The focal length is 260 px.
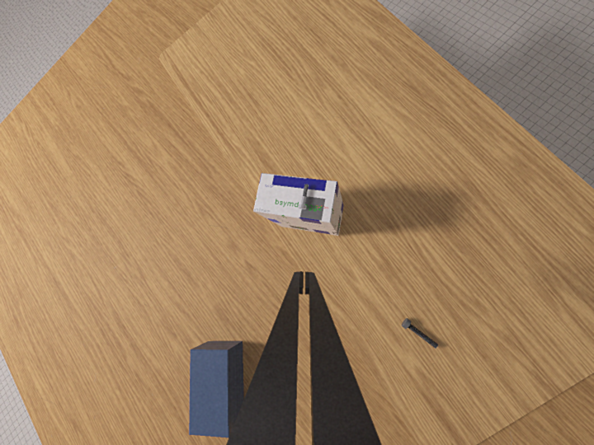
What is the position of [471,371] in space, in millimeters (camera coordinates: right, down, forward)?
(184, 157, 279)

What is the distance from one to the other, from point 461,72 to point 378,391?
1093mm

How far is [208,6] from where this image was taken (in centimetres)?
45.5

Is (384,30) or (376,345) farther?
(384,30)

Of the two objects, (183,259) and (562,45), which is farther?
(562,45)

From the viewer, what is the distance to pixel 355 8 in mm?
386

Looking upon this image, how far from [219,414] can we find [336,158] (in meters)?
0.334

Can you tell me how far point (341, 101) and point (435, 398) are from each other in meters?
0.374

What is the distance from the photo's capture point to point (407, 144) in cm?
33.5

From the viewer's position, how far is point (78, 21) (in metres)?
1.475

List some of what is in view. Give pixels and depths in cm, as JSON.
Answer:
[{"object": "bolt", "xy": [304, 198], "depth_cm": 24.3}, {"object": "block", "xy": [215, 387], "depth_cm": 30.0}]

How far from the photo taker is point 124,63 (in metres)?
0.477

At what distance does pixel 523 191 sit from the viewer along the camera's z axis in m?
0.297

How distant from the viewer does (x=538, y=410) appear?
26.4cm

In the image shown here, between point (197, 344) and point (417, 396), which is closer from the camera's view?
point (417, 396)

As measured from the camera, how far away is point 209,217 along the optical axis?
385 mm

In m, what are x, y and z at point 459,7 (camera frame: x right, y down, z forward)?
(0.608, -0.805, 0.987)

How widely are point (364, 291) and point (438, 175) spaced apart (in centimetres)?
16.6
